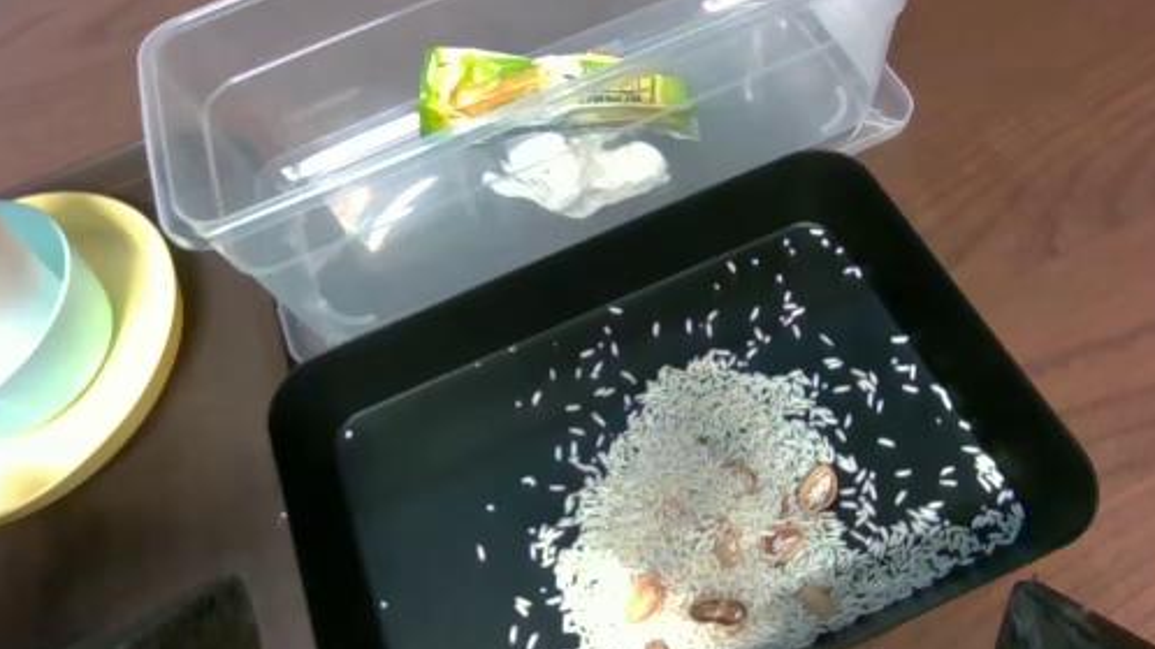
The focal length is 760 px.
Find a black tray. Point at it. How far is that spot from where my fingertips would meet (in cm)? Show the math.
Where the fingertips would meet: at (615, 646), depth ≈ 9.5 cm
Black tray: at (395, 411), depth ≈ 33.4 cm
Ahead = object depth - fingertip depth = 33.4 - 9.5 = 23.9 cm
Right of the fingertips ≈ -9.8 cm
Down from the fingertips ≈ -1.6 cm
Total distance = √(ahead² + right² + down²) = √(23.9² + (-9.8)² + (-1.6)²) = 25.9 cm
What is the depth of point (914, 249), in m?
0.30
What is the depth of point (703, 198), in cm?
32.5
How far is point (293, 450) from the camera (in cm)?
30.6
